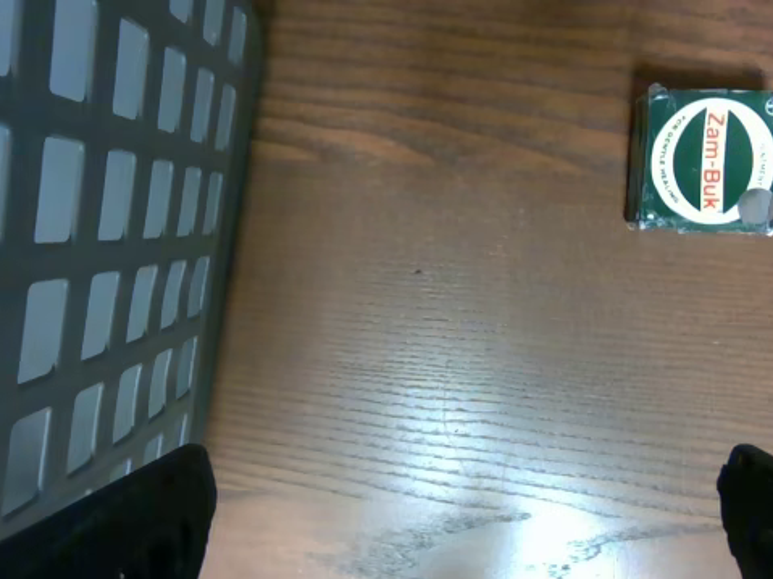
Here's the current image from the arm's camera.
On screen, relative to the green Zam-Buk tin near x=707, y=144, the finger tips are lower.
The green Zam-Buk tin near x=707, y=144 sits 20 centimetres from the gripper's fingertips.
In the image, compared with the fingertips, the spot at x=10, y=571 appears lower.
